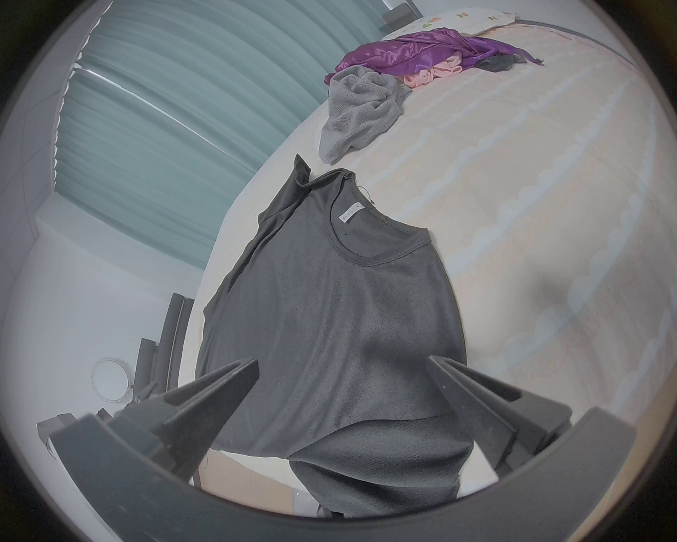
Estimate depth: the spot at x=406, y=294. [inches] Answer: The spot at x=406, y=294 sits about 5.7in away.
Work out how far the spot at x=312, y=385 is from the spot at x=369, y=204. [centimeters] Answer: Close to 21.2cm.
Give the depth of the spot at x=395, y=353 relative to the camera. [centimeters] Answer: Close to 13.0cm.
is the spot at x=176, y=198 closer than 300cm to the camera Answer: yep
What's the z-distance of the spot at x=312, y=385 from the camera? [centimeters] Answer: Approximately 16.6cm.
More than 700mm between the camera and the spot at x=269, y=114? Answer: yep
